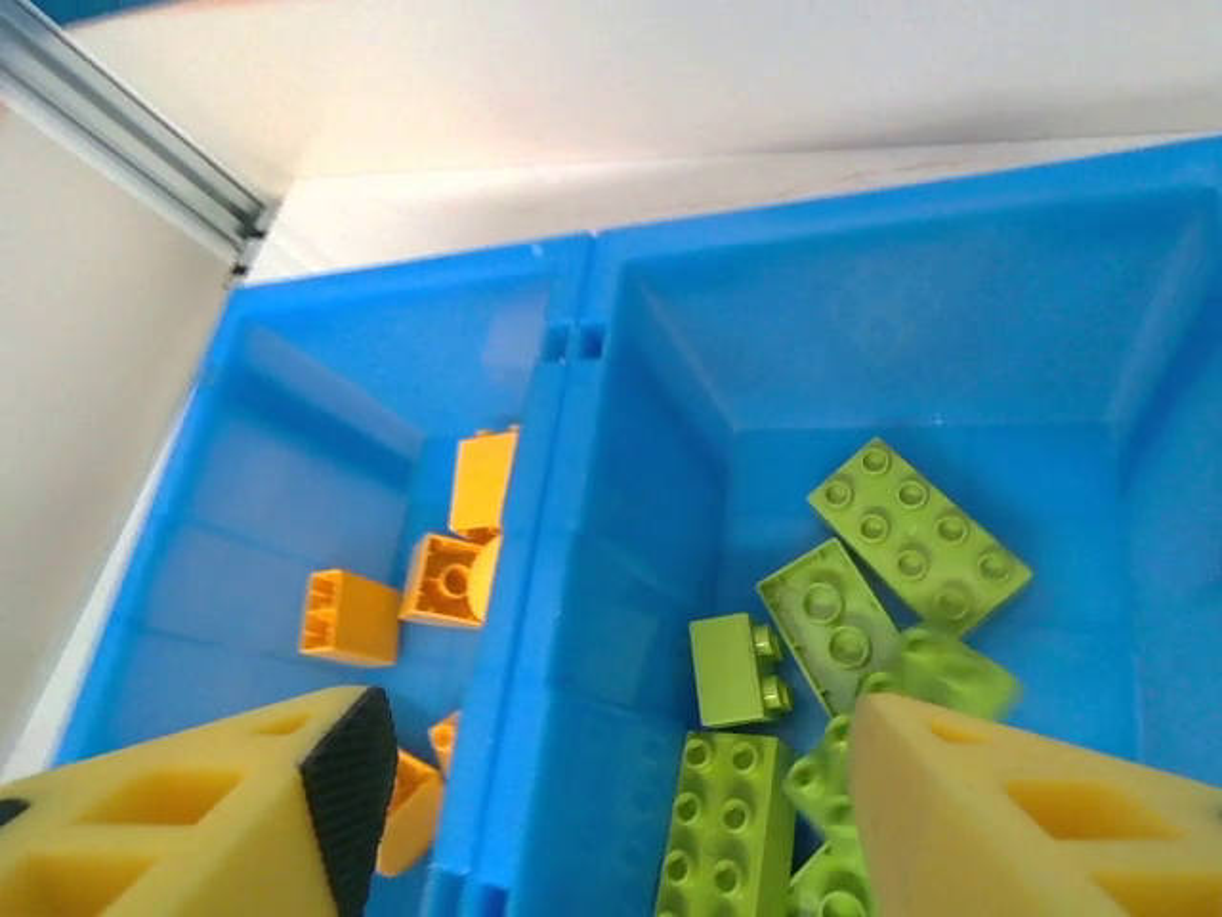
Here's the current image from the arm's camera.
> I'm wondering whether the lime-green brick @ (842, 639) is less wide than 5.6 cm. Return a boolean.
True
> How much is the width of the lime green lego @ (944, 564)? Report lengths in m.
~0.032 m.
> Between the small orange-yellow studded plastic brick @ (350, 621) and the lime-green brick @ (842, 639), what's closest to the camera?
The lime-green brick.
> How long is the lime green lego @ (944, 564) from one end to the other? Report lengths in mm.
~62 mm.
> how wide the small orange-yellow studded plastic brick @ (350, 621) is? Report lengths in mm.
~40 mm.
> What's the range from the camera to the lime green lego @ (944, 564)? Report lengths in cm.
~22.8 cm.
